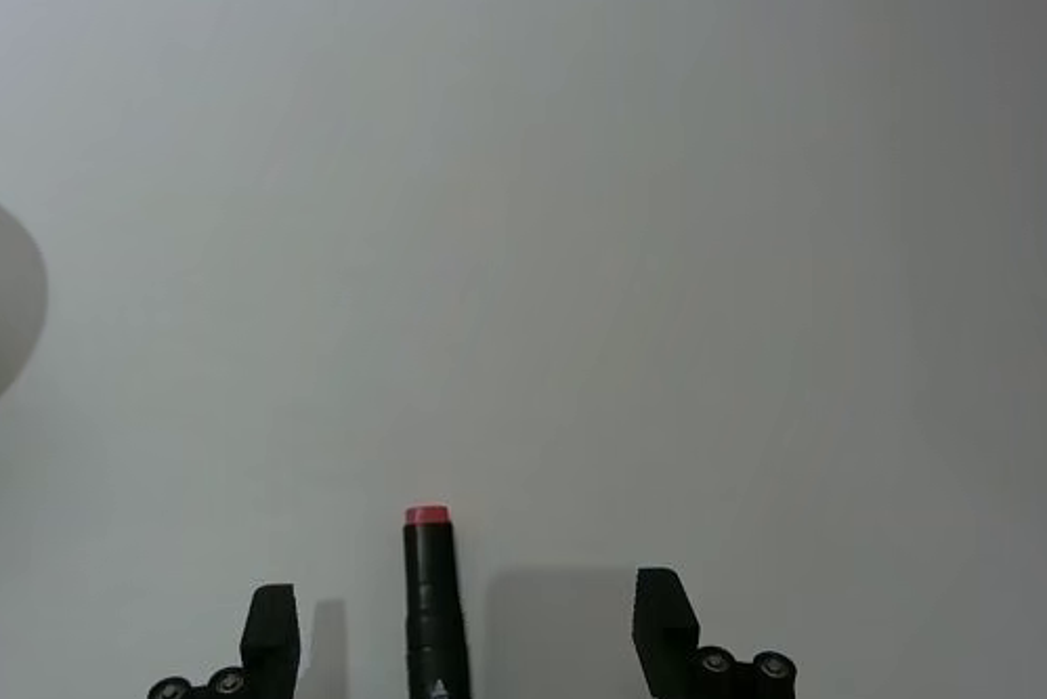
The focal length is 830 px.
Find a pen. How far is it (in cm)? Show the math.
Pixel: (433, 643)
Edges: (405, 643), (467, 639)
Size in the image = sqrt((467 - 405)^2 + (643 - 639)^2) = 62 px
True size ≈ 1.8 cm
Depth = focal length * true size / size in the image = 830 * 1.8 / 62 = 24.1 cm
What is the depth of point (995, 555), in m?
0.288
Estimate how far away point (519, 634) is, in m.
0.264
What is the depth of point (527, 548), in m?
0.277
